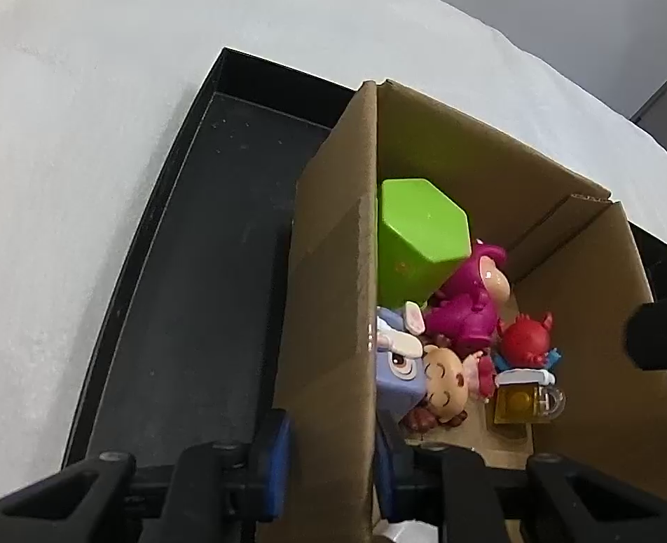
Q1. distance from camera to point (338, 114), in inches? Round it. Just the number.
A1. 13

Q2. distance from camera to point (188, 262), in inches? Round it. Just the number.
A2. 10

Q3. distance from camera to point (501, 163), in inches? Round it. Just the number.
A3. 10

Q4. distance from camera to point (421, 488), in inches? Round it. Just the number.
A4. 4

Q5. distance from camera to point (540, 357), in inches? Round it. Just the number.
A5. 10

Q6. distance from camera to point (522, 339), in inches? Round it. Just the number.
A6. 10

